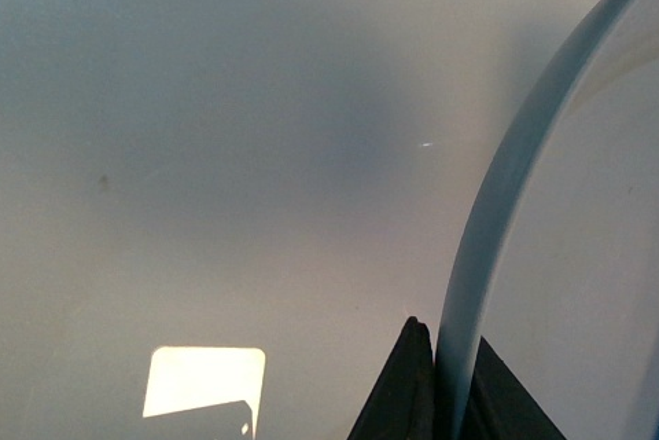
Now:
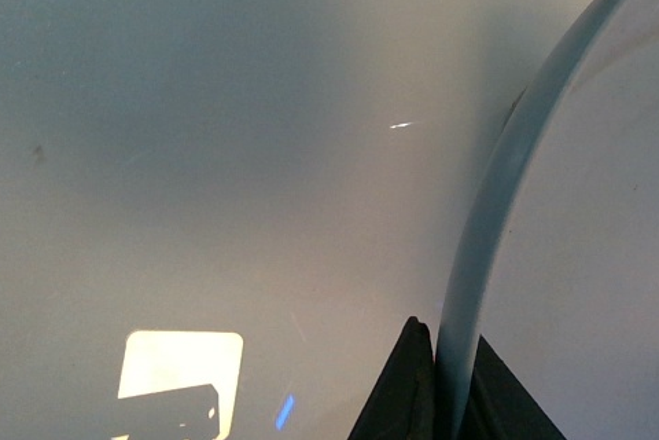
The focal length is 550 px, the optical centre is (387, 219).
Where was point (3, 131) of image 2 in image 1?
[49, 156]
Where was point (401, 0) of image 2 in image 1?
[426, 22]
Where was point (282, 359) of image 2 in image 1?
[311, 376]
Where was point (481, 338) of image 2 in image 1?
on the gripper
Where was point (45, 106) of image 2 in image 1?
[88, 131]
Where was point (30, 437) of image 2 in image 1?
out of view
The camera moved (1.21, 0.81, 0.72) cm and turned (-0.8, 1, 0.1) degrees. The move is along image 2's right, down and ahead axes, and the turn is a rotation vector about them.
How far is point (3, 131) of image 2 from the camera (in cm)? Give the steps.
In image 1: (49, 156)
Lens distortion: small
With the camera's turn undone = (49, 156) rotated by (0.8, -1, -0.1) degrees = (35, 148)
Disparity in x = 35 - 3 = 32 px
Pixels from centre = 35 - 387 = -352 px
Depth = (focal length * move right - pixels from centre * move ahead) / disparity = (550 * 1.21 - (-352) * 0.72) / 32 = (665.5 - (-253.44)) / 32 = 918.94 / 32 = 28.7 cm
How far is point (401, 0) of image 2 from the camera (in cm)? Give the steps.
In image 1: (426, 22)
Lens distortion: small
With the camera's turn undone = (426, 22) rotated by (0.8, -1, -0.1) degrees = (416, 13)
Disparity in x = 416 - 401 = 15 px
Pixels from centre = 416 - 387 = 29 px
Depth = (focal length * move right - pixels from centre * move ahead) / disparity = (550 * 1.21 - 29 * 0.72) / 15 = (665.5 - 20.88) / 15 = 644.62 / 15 = 43.0 cm
